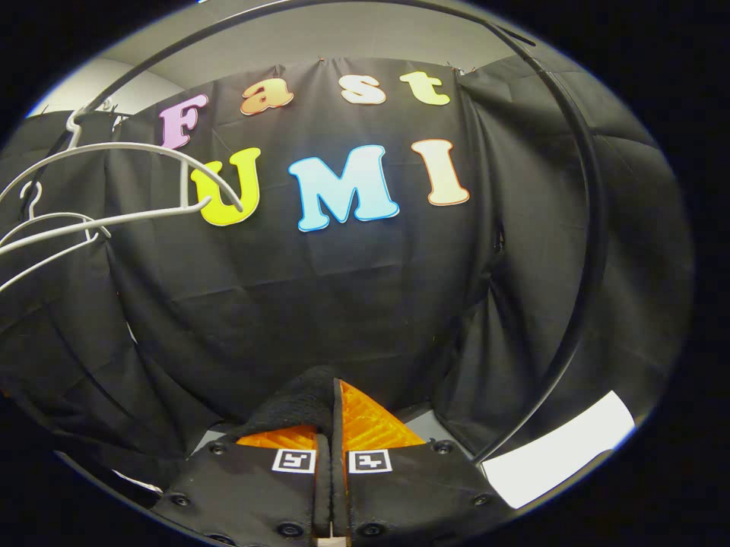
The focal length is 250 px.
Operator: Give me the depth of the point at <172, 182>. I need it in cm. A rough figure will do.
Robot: About 68 centimetres.
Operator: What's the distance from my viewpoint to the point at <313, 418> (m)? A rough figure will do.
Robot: Estimated at 0.09 metres.
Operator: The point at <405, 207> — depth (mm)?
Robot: 778 millimetres, roughly.
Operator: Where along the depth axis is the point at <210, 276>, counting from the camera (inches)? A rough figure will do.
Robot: It's about 29 inches away.
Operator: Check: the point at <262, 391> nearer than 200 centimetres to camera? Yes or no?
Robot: Yes
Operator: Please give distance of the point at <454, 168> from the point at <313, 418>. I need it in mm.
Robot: roughly 908 millimetres
